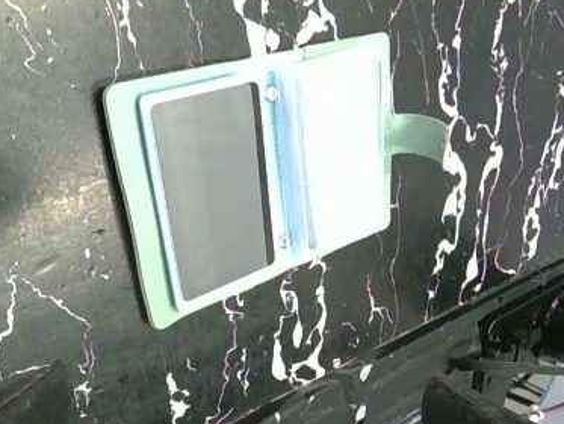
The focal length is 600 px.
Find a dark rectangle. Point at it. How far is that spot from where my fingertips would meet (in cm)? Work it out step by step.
Where the fingertips would meet: pixel (243, 376), depth ≈ 14.9 cm
Dark rectangle: pixel (209, 149), depth ≈ 24.6 cm
Ahead = object depth - fingertip depth = 24.6 - 14.9 = 9.7 cm
Right of the fingertips ≈ -1.5 cm
Down from the fingertips ≈ -8.2 cm
Straight-line distance = √(ahead² + right² + down²) = √(9.7² + (-1.5)² + (-8.2)²) = 12.8 cm
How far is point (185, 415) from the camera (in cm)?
29.7
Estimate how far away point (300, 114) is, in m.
0.267
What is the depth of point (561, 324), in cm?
47.5
